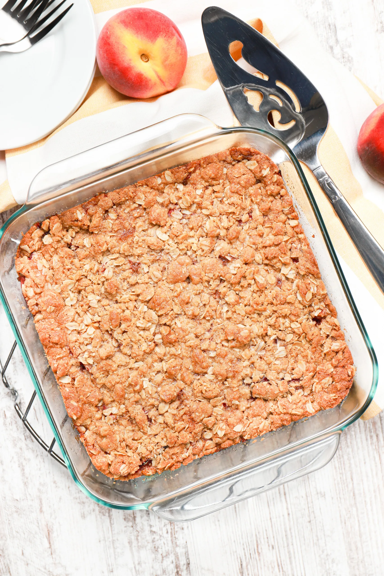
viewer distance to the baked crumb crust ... 36.3 centimeters.
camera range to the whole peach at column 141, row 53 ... 36.5 centimeters.
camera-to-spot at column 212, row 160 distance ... 36.4 centimeters.
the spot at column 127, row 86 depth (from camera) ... 37.3 centimeters.
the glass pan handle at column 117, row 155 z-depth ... 36.8 centimeters.
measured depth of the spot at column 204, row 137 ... 35.5 centimeters.
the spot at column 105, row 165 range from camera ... 36.4 centimeters.
